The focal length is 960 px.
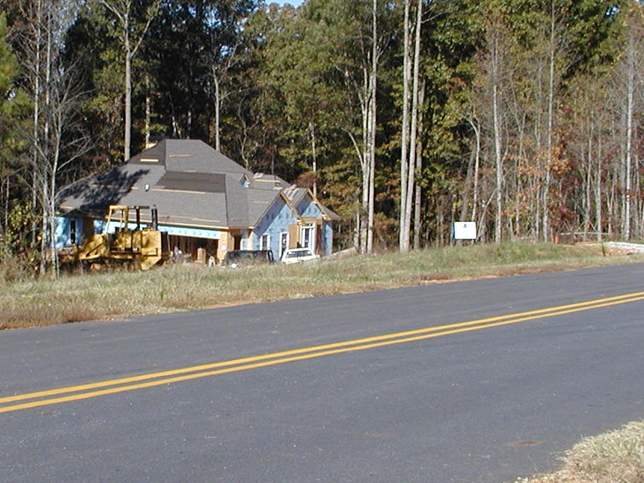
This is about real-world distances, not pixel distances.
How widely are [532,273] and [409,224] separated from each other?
2002 cm

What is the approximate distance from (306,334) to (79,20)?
133ft

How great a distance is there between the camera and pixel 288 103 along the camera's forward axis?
2143 inches

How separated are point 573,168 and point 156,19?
23.7 metres

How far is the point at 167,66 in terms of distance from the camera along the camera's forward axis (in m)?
54.2

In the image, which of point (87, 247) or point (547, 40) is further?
point (547, 40)

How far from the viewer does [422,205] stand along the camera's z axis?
55.2 metres

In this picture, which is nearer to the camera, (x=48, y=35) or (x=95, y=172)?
(x=48, y=35)

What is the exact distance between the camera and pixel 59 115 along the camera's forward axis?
31534mm

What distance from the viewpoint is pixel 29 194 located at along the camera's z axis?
32.8m

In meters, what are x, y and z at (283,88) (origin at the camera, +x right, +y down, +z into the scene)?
(-2.22, -8.88, 54.85)

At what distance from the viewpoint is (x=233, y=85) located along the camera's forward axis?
57680mm

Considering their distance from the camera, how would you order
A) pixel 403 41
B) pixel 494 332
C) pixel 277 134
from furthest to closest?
pixel 277 134, pixel 403 41, pixel 494 332

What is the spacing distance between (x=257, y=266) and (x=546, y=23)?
1087 inches

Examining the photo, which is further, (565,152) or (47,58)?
(565,152)

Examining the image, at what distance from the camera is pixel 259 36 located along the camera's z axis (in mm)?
58489

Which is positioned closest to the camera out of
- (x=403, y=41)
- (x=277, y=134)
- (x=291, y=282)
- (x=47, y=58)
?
(x=291, y=282)

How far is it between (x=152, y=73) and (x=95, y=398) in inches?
1797

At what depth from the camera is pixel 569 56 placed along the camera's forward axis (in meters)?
50.4

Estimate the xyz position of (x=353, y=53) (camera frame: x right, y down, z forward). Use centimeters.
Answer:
(155, -929, 4706)

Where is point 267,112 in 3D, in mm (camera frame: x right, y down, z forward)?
(-3344, -7927, 58427)

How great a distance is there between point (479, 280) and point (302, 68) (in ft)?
99.8

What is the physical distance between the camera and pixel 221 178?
40003mm
